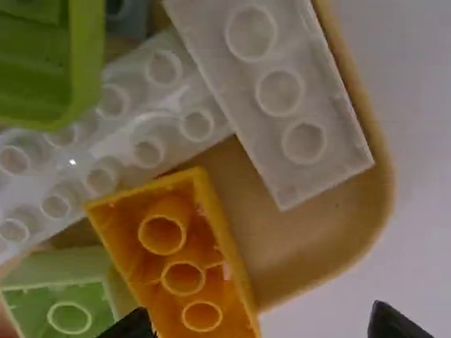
Q1. If the gripper drifted off the light green block at (64, 310) and ended up over the orange-yellow block at (183, 266), which way did it drift, right or left? Return JSON.
A1. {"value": "right"}

Q2. If this photo were flipped left-to-right, would the light green block at (64, 310) appear to the right or left of the orange-yellow block at (183, 266)? Return JSON.
A2. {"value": "right"}

